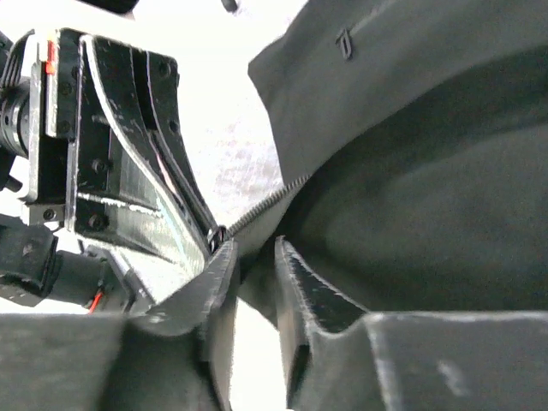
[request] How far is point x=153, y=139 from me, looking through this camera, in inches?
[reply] Around 7.2 inches
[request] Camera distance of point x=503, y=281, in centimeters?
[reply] Around 17.2 centimeters
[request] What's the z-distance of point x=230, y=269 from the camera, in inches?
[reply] Around 4.7 inches
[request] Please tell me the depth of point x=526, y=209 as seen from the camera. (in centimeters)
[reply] Around 17.5 centimeters
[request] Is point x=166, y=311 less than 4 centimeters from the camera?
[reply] No
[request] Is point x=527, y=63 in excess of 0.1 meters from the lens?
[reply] Yes
